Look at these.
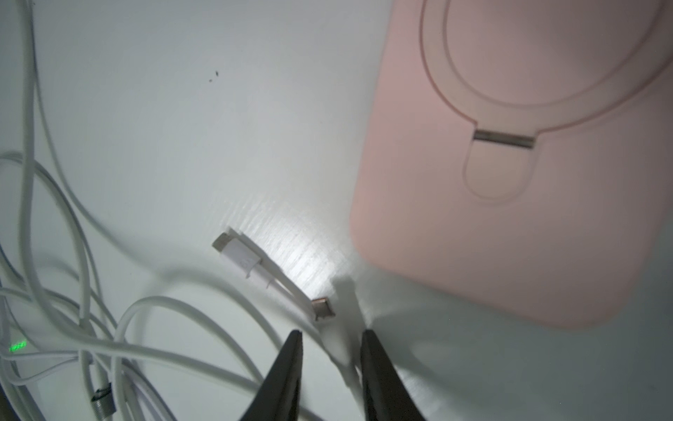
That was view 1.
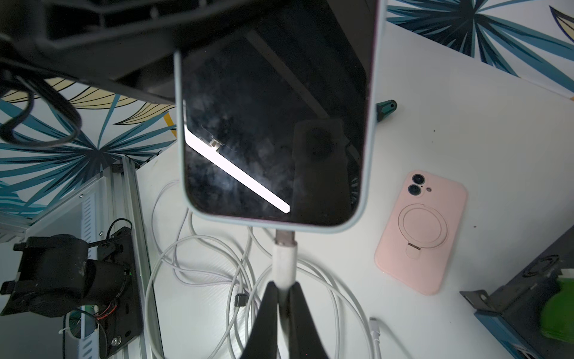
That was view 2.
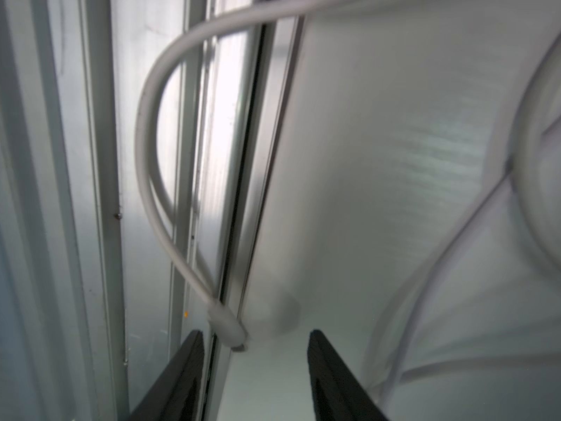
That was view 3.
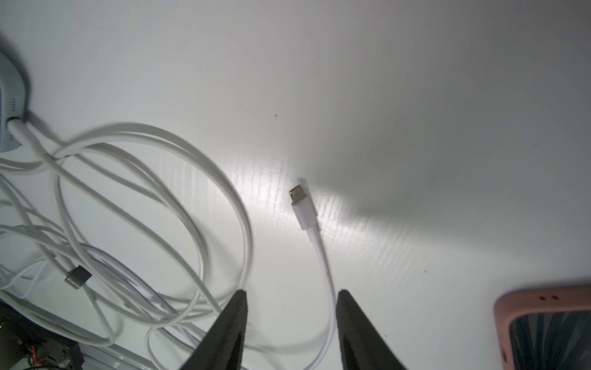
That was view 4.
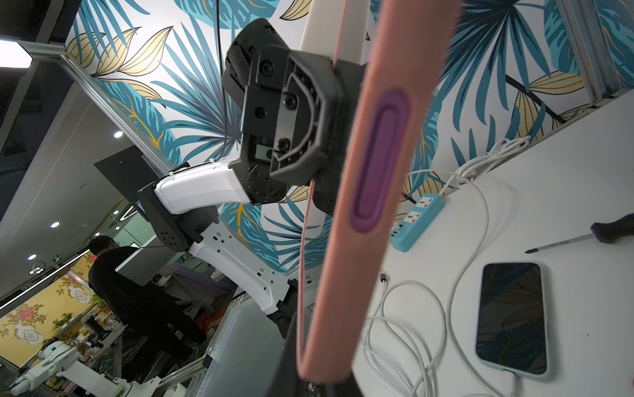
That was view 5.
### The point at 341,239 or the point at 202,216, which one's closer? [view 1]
The point at 341,239 is closer to the camera.

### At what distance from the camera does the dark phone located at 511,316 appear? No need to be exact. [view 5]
Roughly 30 centimetres from the viewpoint.

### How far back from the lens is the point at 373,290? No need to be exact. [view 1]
Around 9 centimetres.

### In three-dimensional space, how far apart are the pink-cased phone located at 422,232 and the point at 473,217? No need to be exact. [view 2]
Best guess: 7 centimetres.

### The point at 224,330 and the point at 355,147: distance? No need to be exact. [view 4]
Estimated: 9 centimetres.

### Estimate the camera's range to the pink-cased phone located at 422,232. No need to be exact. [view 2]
Its depth is about 27 centimetres.

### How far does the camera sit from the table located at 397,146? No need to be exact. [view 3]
I'd estimate 8 centimetres.

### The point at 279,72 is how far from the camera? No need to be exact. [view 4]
I'd say 10 centimetres.

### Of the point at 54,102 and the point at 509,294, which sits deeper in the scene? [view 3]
The point at 509,294 is further away.

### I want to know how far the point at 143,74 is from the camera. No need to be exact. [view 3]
Close to 7 centimetres.

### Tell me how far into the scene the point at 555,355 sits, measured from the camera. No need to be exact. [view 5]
Around 26 centimetres.

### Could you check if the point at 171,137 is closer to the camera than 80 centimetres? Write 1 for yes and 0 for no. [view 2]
1

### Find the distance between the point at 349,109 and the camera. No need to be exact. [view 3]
It's about 8 centimetres away.

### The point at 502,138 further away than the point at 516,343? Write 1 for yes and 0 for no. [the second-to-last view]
0

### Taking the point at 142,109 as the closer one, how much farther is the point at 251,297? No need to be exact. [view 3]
3 centimetres.

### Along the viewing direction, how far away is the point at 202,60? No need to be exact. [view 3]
Depth: 7 centimetres.

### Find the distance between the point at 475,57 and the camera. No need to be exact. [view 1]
About 7 centimetres.

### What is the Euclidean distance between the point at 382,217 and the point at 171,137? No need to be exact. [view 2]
Just about 57 centimetres.

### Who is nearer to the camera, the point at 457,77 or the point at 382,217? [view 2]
The point at 382,217 is closest.

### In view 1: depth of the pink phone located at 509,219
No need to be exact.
Around 7 centimetres.

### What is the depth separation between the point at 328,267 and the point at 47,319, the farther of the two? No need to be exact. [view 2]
My estimate is 9 centimetres.

